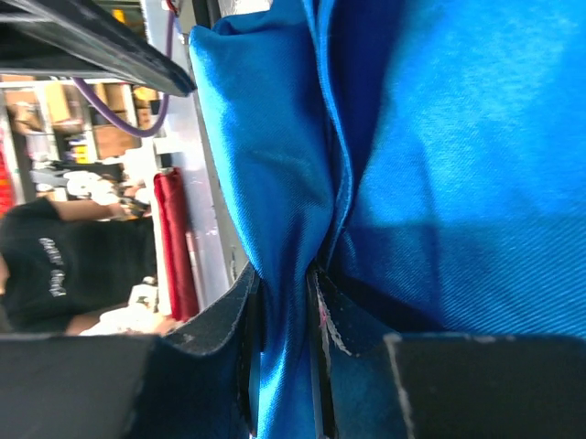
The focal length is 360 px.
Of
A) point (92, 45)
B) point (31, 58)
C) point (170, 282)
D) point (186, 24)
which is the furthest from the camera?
point (170, 282)

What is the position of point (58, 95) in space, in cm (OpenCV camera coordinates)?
(-214.4, -115.0, 325.6)

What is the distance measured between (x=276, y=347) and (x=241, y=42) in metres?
0.10

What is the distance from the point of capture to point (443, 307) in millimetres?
88

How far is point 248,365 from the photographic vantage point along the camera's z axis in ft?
0.26

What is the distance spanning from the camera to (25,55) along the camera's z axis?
0.381ft

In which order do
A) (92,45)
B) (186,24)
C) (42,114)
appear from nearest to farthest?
(92,45)
(186,24)
(42,114)

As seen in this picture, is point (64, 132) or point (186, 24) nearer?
point (186, 24)

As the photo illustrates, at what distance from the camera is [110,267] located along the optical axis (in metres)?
0.98

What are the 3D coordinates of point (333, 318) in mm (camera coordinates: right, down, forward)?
(10, 24, 88)

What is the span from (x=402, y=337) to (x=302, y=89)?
9.7 centimetres

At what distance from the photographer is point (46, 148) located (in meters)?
3.23

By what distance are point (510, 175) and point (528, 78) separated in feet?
0.06

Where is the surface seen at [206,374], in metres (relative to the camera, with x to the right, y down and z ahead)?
(-0.011, 0.020, 0.047)

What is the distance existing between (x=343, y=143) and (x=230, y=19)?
0.200 ft

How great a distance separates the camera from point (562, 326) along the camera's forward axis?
2.47 inches

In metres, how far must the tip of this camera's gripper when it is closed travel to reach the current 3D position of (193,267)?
0.50

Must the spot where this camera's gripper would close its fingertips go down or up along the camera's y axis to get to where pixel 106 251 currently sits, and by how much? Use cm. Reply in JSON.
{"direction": "down", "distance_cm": 6.4}

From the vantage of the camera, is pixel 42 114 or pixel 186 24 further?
pixel 42 114

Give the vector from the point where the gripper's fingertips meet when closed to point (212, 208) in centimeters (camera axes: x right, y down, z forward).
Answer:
(-7.7, -3.2, 21.2)

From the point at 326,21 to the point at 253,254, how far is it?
0.07 m

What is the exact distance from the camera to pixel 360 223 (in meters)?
0.11

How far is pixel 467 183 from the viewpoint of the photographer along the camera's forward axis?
2.98 inches

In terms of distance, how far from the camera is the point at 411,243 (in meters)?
0.09

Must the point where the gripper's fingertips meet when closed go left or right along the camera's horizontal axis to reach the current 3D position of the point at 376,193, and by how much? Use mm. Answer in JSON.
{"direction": "right", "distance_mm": 27}

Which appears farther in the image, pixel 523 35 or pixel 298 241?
pixel 298 241

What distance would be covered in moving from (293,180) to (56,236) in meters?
1.00
